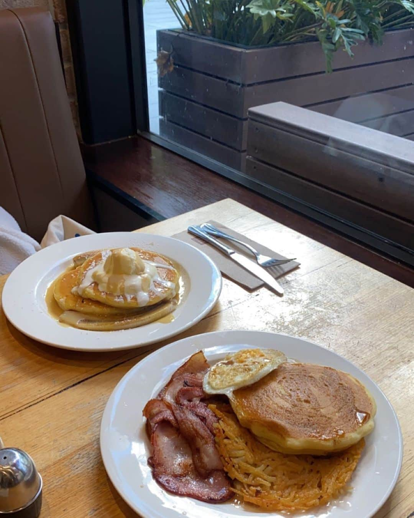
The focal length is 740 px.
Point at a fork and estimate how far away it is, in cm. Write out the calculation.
Location: (258, 256)
Edge pixels: (200, 225), (285, 263)
Apparent size = sqrt((285 - 200)^2 + (263 - 225)^2) = 93 px
Real size: about 11.9 cm
Depth = focal length * real size / apparent size = 740 * 11.9 / 93 = 94.7 cm
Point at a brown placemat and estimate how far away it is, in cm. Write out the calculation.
Location: (231, 264)
Edge pixels: (174, 235), (283, 274)
Apparent size = sqrt((283 - 174)^2 + (274 - 235)^2) = 116 px
Real size: about 14.7 cm
Depth = focal length * real size / apparent size = 740 * 14.7 / 116 = 93.8 cm
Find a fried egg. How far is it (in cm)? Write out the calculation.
Location: (241, 370)
Edge pixels: (202, 386), (282, 353)
Apparent size = sqrt((282 - 202)^2 + (386 - 353)^2) = 87 px
Real size: about 8.4 cm
Depth = focal length * real size / apparent size = 740 * 8.4 / 87 = 71.4 cm
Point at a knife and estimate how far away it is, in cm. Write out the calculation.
Location: (239, 259)
Edge pixels: (190, 226), (283, 290)
Apparent size = sqrt((283 - 190)^2 + (290 - 226)^2) = 113 px
Real size: about 14.4 cm
Depth = focal length * real size / apparent size = 740 * 14.4 / 113 = 94.3 cm
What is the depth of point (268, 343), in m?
0.784
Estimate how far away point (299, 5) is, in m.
1.320
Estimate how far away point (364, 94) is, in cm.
133.5
